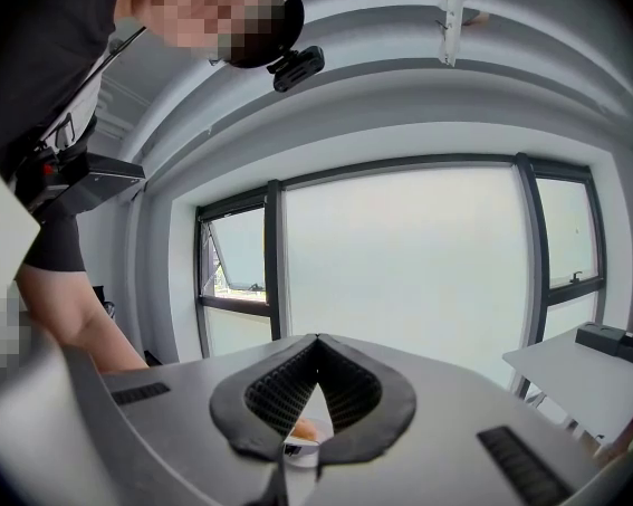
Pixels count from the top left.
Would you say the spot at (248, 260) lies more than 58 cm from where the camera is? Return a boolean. True
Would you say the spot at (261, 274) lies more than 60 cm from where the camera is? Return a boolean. True
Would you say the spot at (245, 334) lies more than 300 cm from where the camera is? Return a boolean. False
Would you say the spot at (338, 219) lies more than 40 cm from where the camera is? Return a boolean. True
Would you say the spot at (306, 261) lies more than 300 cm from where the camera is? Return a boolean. False
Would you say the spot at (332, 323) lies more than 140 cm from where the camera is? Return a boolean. False
